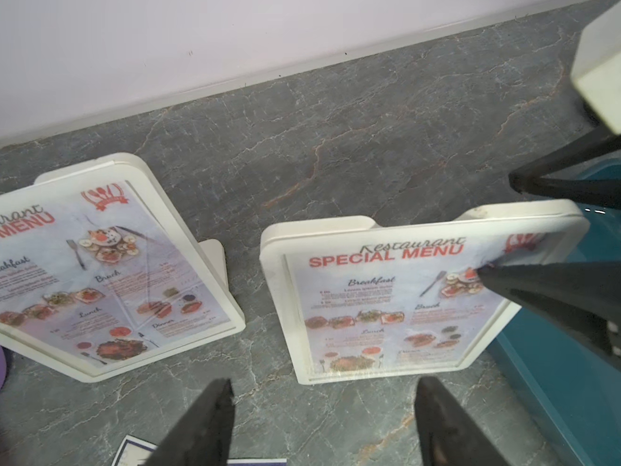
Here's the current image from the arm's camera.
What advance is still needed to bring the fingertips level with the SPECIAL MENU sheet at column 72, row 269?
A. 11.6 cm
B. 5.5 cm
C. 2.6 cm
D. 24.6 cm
A. 11.6 cm

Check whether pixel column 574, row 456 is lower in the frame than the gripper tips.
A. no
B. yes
B. yes

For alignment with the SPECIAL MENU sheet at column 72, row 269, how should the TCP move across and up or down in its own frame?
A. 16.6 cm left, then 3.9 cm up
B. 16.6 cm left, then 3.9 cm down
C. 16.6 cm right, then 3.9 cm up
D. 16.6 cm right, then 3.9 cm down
B. 16.6 cm left, then 3.9 cm down

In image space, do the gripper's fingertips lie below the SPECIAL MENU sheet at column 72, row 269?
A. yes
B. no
A. yes

